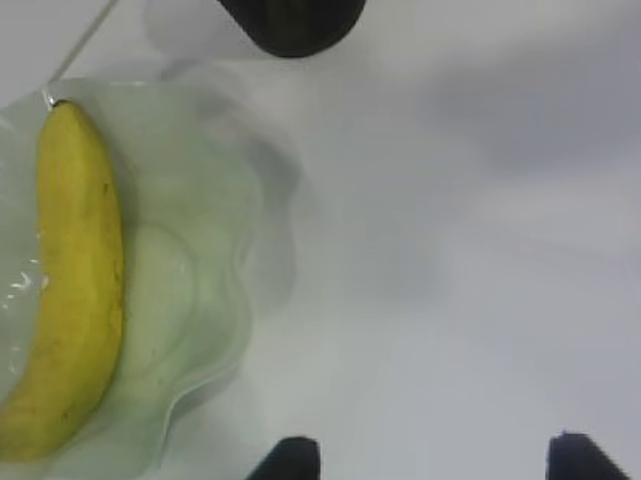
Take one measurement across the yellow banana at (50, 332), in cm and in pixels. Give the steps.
True span ≈ 16.4 cm
Endpoints: (8, 462), (108, 157)
Apparent span = √((108 − 8)² + (462 − 157)²) = 321 px
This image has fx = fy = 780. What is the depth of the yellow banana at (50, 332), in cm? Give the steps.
Depth = focal length × true span / apparent span = 780 × 16.4 / 321 = 39.9 cm
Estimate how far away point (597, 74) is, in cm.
39.4
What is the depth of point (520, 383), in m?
0.36
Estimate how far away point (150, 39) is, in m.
0.48
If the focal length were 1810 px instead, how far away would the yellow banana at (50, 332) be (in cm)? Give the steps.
Depth = focal length × true span / apparent span = 1810 × 16.4 / 321 = 92.5 cm
